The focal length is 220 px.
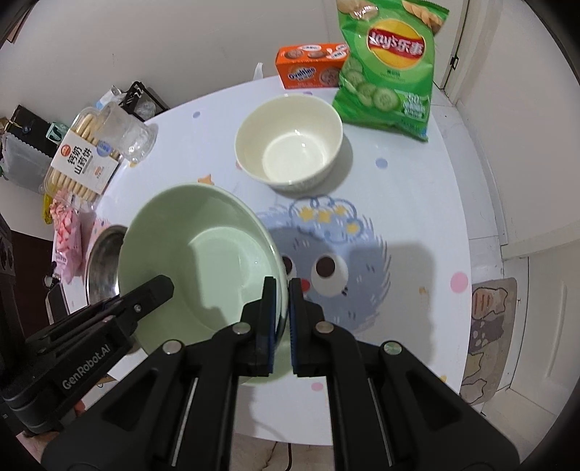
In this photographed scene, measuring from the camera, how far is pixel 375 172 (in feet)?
0.770

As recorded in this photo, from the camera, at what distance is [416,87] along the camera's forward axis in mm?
170

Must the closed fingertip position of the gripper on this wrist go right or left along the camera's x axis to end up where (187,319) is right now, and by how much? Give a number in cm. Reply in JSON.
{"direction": "left", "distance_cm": 7.2}

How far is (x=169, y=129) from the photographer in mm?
347

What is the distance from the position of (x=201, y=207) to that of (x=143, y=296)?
71 mm

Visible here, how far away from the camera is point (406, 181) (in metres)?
0.223

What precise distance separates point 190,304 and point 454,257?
0.875 feet

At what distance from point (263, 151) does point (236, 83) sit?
2.930 ft

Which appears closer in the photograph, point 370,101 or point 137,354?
point 370,101

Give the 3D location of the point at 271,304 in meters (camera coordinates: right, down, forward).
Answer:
(-0.004, 0.033, 0.092)

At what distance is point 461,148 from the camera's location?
0.839 metres

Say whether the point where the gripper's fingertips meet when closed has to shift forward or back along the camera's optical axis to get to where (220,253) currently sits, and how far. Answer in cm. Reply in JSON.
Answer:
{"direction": "forward", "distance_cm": 2.6}

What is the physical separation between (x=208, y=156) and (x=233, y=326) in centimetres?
28.0

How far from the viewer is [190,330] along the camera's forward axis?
0.476 ft

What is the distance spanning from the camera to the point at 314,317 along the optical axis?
0.285 feet

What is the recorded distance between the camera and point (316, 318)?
0.284 ft

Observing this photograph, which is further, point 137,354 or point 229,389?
point 137,354

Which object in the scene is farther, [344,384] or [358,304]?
[358,304]

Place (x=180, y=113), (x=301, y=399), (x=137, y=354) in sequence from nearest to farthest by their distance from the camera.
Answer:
(x=301, y=399) < (x=137, y=354) < (x=180, y=113)

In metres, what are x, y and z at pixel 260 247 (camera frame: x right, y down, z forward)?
(-0.013, 0.013, 0.149)

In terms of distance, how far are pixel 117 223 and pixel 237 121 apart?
11.17 inches

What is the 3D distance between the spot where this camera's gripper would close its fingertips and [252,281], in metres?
0.028

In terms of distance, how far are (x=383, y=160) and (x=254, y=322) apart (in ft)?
0.766

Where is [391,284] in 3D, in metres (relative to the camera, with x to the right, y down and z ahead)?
(0.115, 0.060, 0.205)

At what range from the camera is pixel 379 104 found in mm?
200

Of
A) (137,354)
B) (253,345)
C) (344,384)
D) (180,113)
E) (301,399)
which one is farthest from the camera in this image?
(180,113)

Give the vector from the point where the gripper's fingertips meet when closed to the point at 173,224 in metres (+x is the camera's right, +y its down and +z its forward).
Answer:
(-0.076, -0.038, 0.014)
